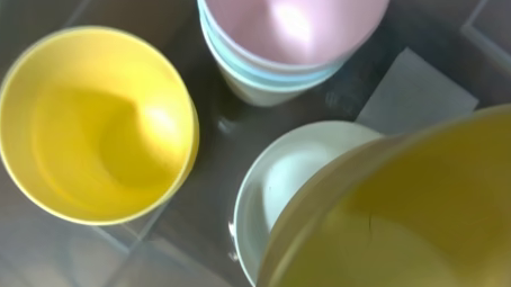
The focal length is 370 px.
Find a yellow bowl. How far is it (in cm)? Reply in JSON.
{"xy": [97, 122], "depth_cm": 20.7}
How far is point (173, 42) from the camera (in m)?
0.26
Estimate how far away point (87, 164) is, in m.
0.20
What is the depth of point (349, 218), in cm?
12.3
